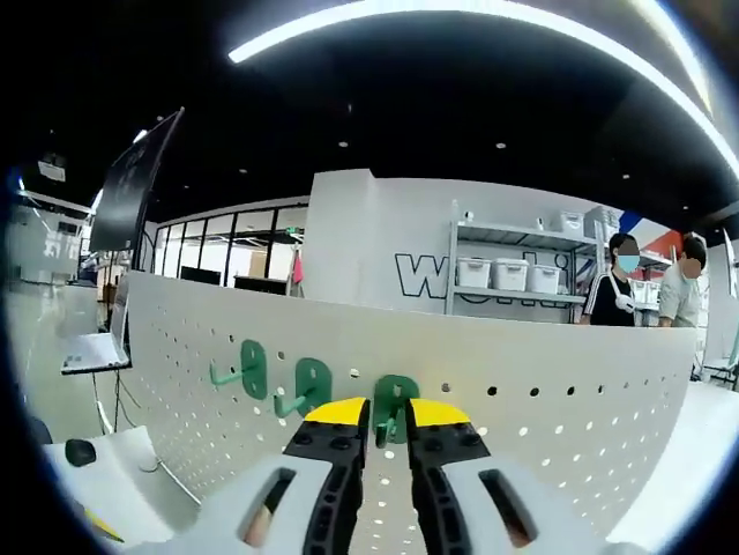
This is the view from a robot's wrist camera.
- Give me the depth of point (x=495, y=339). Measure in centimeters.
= 11.6
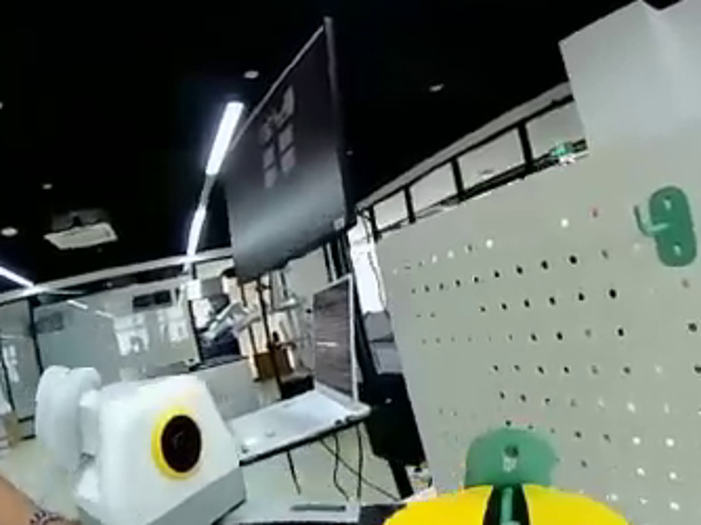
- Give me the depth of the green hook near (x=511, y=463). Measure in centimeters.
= 11.5
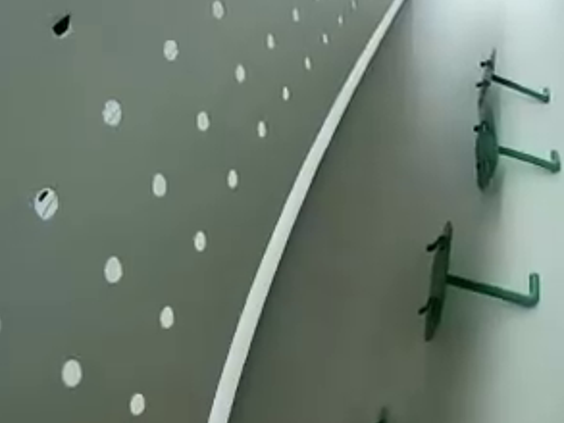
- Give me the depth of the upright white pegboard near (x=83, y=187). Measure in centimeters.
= 8.4
